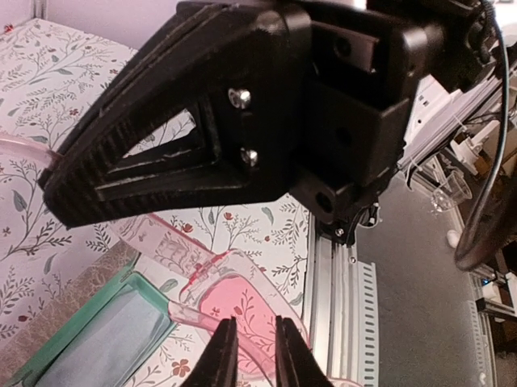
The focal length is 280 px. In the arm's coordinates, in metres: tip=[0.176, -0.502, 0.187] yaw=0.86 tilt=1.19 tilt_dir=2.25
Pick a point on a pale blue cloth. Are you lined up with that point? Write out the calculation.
Pale blue cloth: pixel (111, 346)
Going straight down, the gripper lands at: (175, 357)
Error right in the image ≈ -0.060 m
Error up in the image ≈ -0.001 m
Image right, in the arm's axes = (cos(yaw), sin(yaw)) = (cos(0.86), sin(0.86)) = (0.652, 0.758)
Image up, in the arm's axes = (-sin(yaw), cos(yaw)) = (-0.758, 0.652)
Move = error right × image right + error up × image up = -0.060 × (0.652, 0.758) + (-0.001) × (-0.758, 0.652) = (-0.038, -0.046) m
Target = tip + move = (0.176, -0.502) + (-0.038, -0.046) = (0.138, -0.548) m
Distance to move = √((-0.038)² + (-0.046)²) = 0.060 m
Lined up (within 0.02 m)? 0.060 ≥ 0.02, so no
